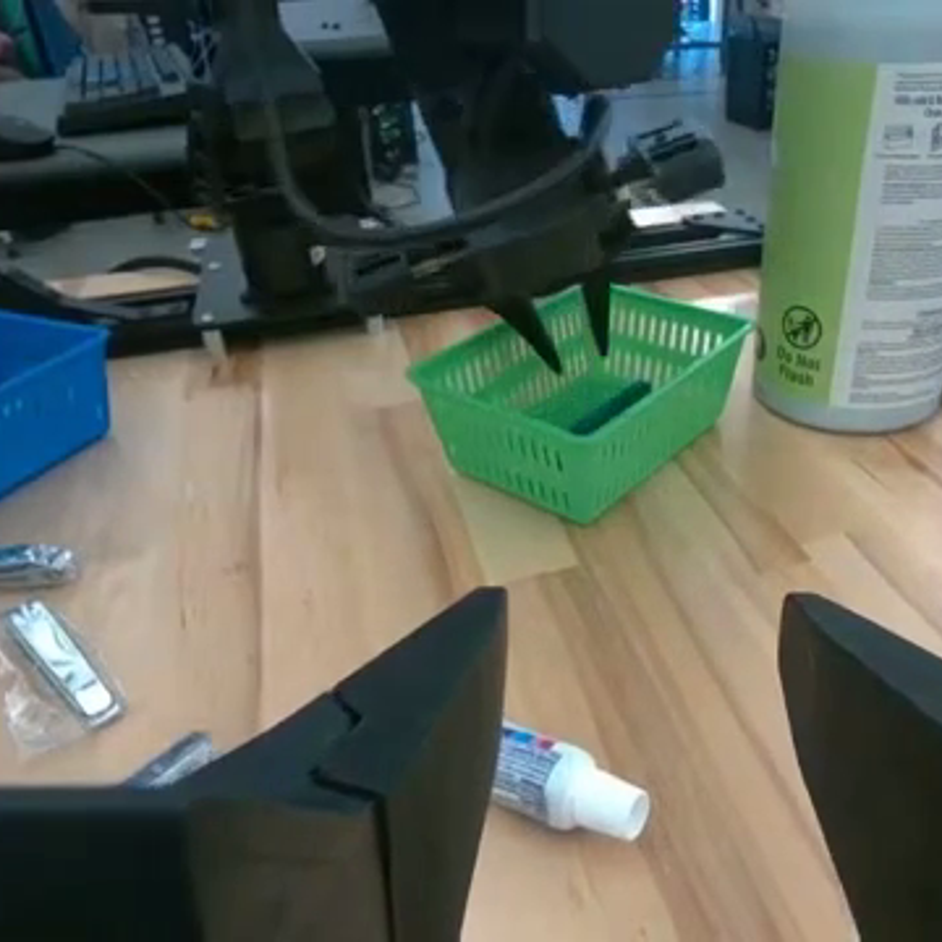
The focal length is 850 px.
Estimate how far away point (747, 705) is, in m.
0.30
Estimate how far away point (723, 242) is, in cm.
67.4
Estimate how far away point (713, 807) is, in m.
0.27
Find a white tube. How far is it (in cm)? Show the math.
Location: (556, 786)
Endpoints: (555, 828), (583, 749)
Size in the image = √((583 - 555)² + (828 - 749)²) = 84 px
Physical size ≈ 2.4 cm
Depth = focal length · physical size / size in the image = 850 · 2.4 / 84 = 24.3 cm
